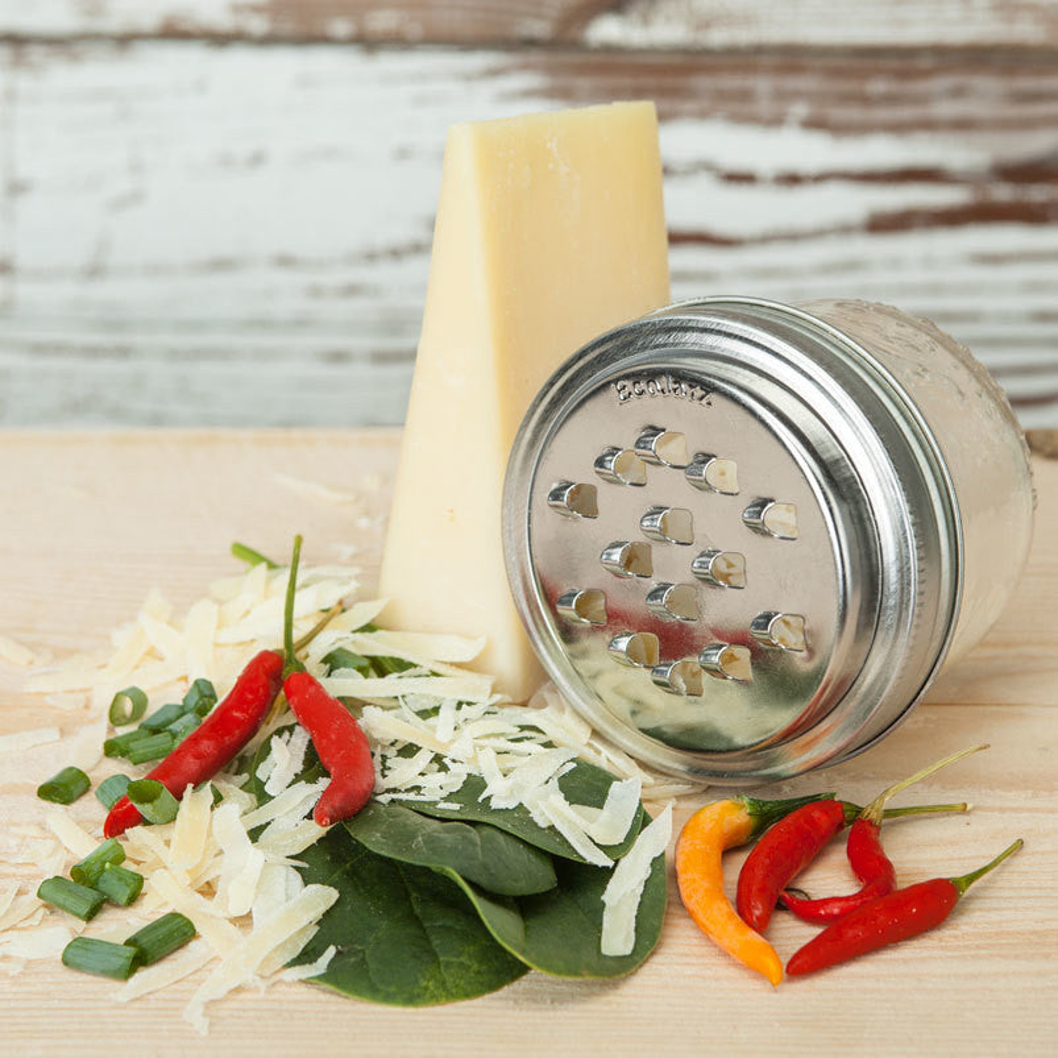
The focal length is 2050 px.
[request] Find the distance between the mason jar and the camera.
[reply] 37.1 centimeters.
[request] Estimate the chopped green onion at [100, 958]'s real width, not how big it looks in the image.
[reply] 0.6 centimeters.
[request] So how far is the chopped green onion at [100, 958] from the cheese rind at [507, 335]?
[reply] 15.0 centimeters.
